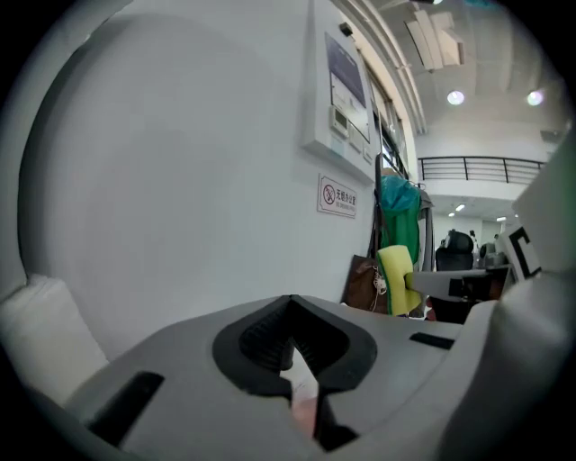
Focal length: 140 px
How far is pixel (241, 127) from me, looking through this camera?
23.9 cm.
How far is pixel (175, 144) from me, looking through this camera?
17.1 cm.
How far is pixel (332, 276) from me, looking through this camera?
48.5 cm.
